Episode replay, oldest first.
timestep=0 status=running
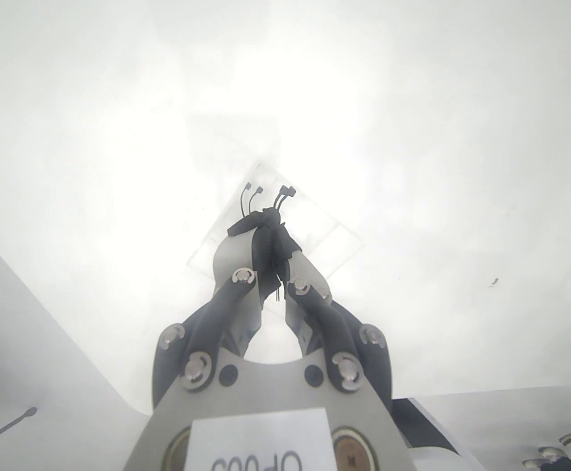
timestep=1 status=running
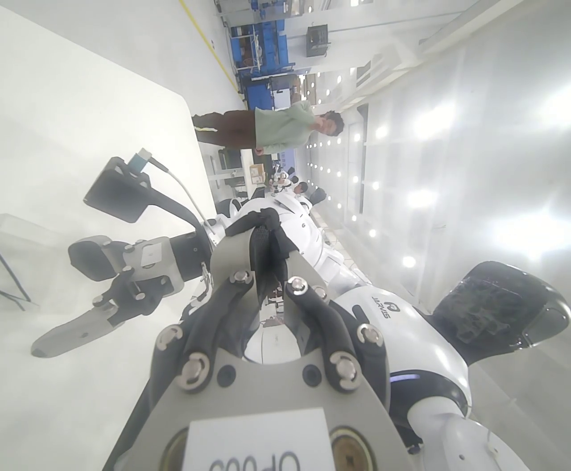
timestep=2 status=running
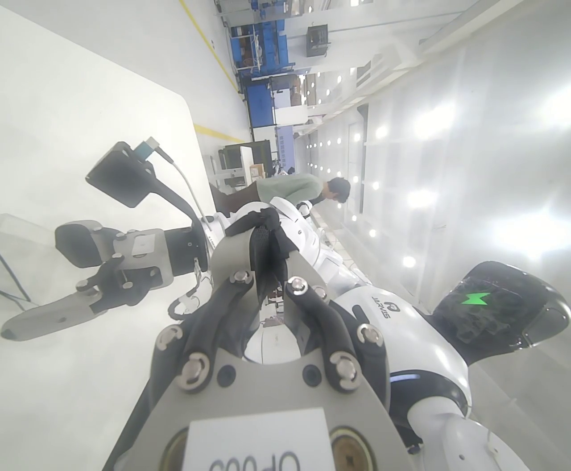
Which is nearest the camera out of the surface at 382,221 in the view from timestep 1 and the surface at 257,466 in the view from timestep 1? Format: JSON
{"result": "surface at 257,466 in the view from timestep 1"}
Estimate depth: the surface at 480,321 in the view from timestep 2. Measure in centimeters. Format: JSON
{"result_cm": 45.8}
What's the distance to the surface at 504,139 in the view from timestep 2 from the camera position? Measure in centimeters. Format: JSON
{"result_cm": 316.4}
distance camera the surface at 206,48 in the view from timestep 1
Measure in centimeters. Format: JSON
{"result_cm": 309.8}
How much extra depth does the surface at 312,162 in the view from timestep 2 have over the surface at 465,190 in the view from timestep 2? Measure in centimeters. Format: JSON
{"result_cm": 301.3}
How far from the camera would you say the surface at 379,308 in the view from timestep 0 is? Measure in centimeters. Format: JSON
{"result_cm": 22.3}
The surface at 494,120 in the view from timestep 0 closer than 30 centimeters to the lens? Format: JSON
{"result": true}
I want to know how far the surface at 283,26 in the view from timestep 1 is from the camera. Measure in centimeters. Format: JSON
{"result_cm": 424.2}
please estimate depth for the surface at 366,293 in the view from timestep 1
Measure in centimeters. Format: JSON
{"result_cm": 54.8}
